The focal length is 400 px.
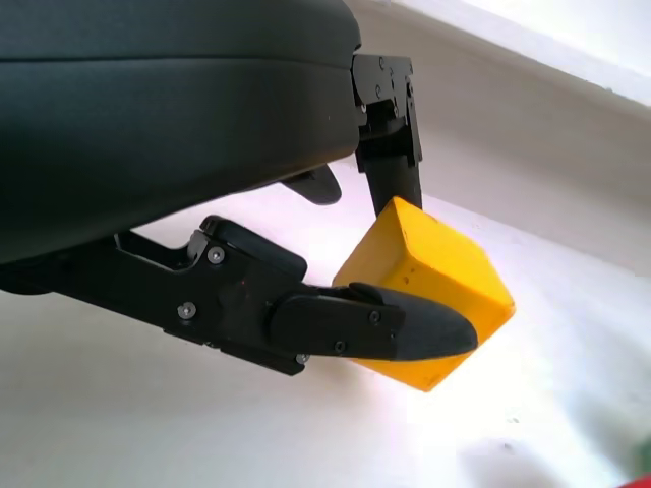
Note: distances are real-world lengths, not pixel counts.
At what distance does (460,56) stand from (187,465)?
520 mm

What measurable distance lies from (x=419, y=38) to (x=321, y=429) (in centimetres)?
48.1

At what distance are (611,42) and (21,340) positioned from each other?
2.125 feet

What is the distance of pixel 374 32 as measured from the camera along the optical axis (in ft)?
1.648

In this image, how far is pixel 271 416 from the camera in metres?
0.167

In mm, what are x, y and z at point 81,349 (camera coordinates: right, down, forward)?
(-99, 45, 162)

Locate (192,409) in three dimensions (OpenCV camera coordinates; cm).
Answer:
(-5.2, 6.7, 15.7)

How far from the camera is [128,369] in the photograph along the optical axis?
0.529 ft

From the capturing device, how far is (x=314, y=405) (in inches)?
7.09

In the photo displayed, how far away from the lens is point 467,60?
497 mm

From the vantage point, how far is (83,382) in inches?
5.94

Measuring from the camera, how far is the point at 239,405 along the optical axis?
0.166m

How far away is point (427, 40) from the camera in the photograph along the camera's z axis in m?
0.495

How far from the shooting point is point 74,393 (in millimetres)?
146

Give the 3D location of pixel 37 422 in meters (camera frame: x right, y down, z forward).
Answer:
(-0.098, 0.062, 0.135)
